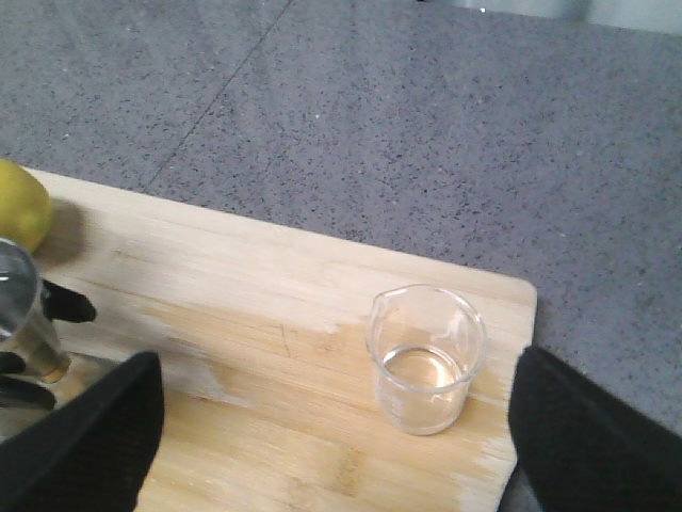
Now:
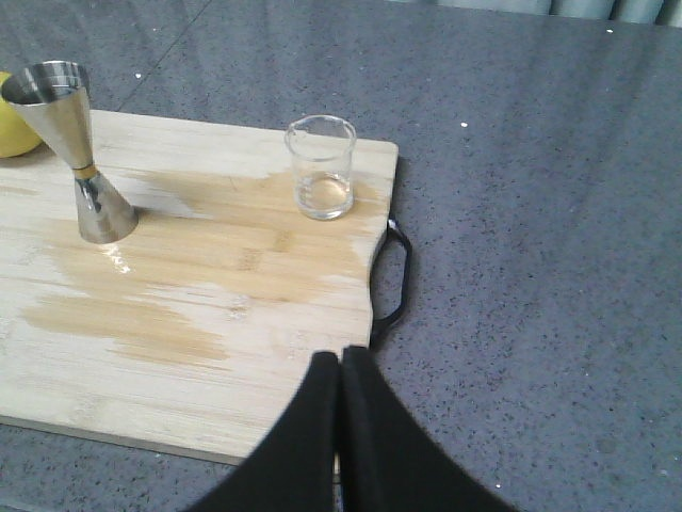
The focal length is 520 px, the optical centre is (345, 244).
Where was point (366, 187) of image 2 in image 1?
[484, 369]
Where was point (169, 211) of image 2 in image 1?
[191, 386]
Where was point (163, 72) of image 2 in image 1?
[215, 120]
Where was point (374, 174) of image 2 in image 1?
[499, 344]
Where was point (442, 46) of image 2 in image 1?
[599, 94]
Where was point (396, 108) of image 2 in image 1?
[530, 201]
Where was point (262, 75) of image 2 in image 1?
[342, 132]
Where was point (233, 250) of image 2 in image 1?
[274, 481]
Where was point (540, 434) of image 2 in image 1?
out of view
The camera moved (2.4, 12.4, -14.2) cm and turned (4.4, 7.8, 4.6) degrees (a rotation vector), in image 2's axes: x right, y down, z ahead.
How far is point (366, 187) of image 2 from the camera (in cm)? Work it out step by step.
Match in image 1: (484, 369)
Lens distortion: small
With the camera's turn undone = (484, 369) rotated by (-4.4, -7.8, -4.6) degrees = (423, 399)
Shift in y = 399 - 187 = 212 px
Pixels from centre = 399 - 244 = 155 px
Depth = (focal length × move down - pixels from centre × move ahead) / shift = (520 × 12.4 - 155 × (-14.2)) / 212 = (6448 - (-2201)) / 212 = 8649 / 212 = 40.8 cm
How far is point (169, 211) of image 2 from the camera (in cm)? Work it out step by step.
Match in image 1: (191, 386)
Lens distortion: small
With the camera's turn undone = (191, 386) rotated by (-4.4, -7.8, -4.6) degrees = (120, 454)
Shift in y = 454 - 211 = 243 px
Pixels from centre = 454 - 244 = 210 px
Depth = (focal length × move down - pixels from centre × move ahead) / shift = (520 × 12.4 - 210 × (-14.2)) / 243 = (6448 - (-2982)) / 243 = 9430 / 243 = 38.8 cm
